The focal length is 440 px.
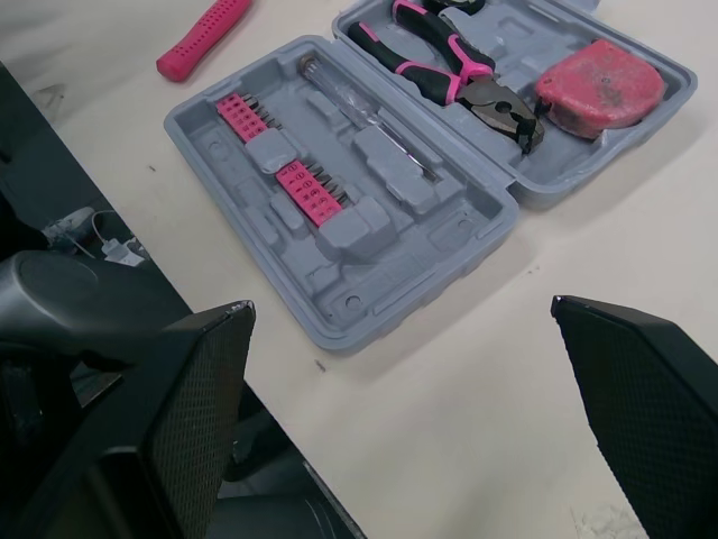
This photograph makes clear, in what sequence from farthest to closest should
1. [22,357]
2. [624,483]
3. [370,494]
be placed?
[22,357], [370,494], [624,483]

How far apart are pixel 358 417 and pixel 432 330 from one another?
0.053m

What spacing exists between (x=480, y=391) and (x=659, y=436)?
131 millimetres

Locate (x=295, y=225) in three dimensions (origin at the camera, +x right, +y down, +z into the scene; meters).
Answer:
(-0.035, -0.027, 0.236)

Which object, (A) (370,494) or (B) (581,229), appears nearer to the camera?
(A) (370,494)

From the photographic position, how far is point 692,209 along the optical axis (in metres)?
0.225

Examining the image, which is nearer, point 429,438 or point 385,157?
point 429,438

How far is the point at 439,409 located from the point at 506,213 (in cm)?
10.0

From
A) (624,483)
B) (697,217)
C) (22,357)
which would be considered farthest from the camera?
(22,357)

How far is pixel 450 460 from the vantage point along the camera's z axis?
0.607 ft

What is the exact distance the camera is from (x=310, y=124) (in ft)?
0.920

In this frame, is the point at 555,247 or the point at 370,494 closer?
the point at 370,494

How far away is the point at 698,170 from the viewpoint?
0.237 m

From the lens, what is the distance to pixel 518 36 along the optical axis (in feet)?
0.957

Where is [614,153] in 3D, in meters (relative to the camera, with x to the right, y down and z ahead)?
(0.131, -0.064, 0.226)

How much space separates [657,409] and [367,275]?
0.163 m

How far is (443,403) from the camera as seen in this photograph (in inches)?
7.72

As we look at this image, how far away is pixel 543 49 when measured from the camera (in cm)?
28.0

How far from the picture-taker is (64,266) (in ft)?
1.156

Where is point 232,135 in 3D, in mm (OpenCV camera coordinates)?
(-84, -92, 285)

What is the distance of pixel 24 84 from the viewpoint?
14.33 inches

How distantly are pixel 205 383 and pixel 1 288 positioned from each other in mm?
321

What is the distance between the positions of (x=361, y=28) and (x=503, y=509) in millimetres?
300
